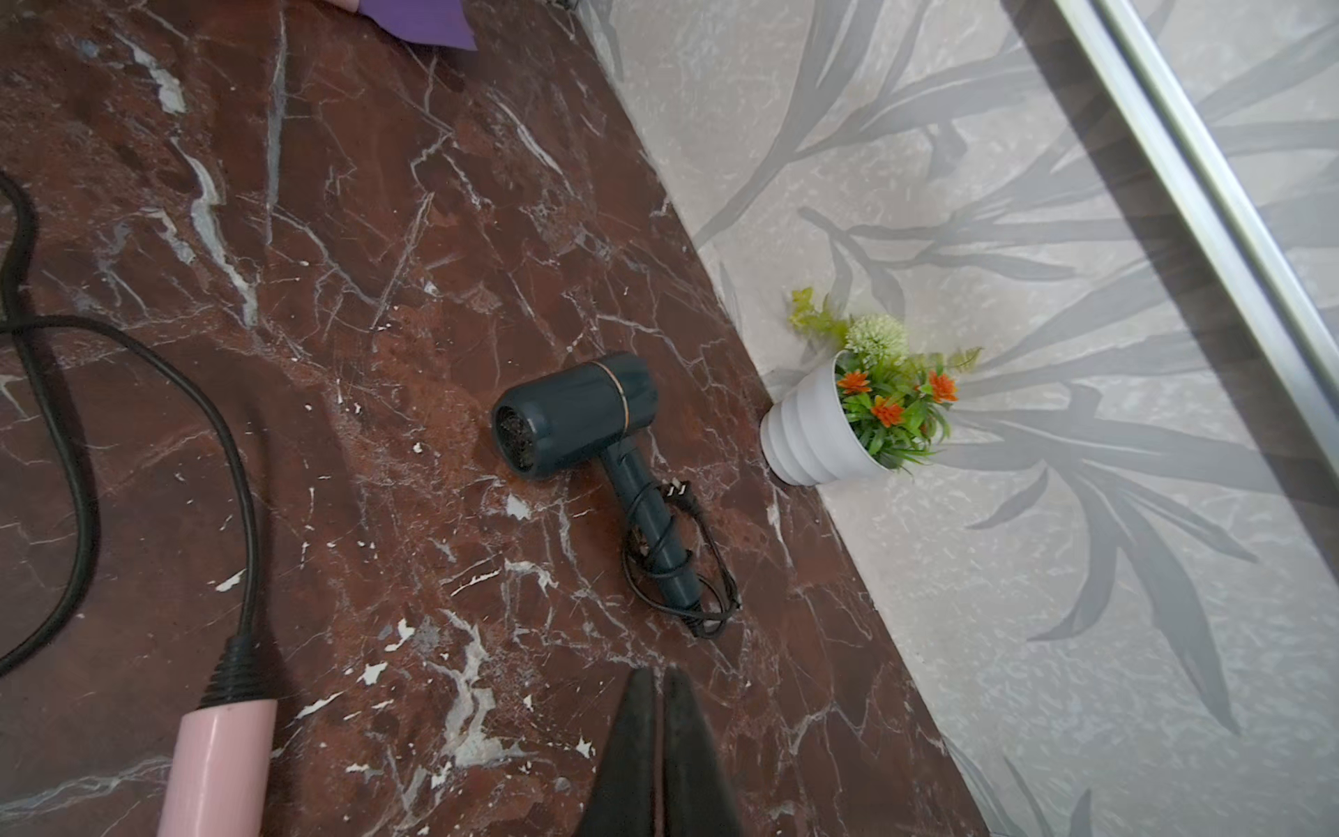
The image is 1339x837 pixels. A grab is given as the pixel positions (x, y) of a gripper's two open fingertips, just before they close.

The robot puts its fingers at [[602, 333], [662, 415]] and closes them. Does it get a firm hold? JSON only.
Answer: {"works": false, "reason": "slips"}

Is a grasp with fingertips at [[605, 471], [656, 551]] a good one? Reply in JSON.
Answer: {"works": false, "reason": "too_narrow"}

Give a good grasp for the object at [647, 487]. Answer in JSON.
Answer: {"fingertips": [[520, 376], [586, 476]]}

